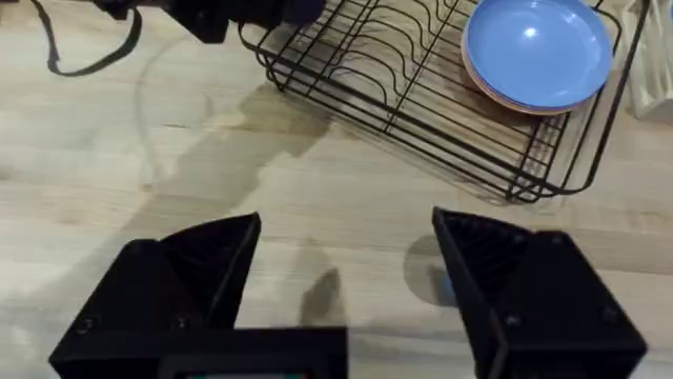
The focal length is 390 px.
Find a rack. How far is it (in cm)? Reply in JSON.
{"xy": [372, 62], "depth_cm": 52.1}
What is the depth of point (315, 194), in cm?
45.7
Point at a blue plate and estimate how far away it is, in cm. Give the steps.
Location: (538, 47)
Opposite edges: (468, 54), (611, 54)
Span in pixels = 611 - 468 = 143 px
Real span: about 16.9 cm
Depth = focal length * real span / span in pixels = 390 * 16.9 / 143 = 46.1 cm
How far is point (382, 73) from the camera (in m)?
0.515
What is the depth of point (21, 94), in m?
0.501
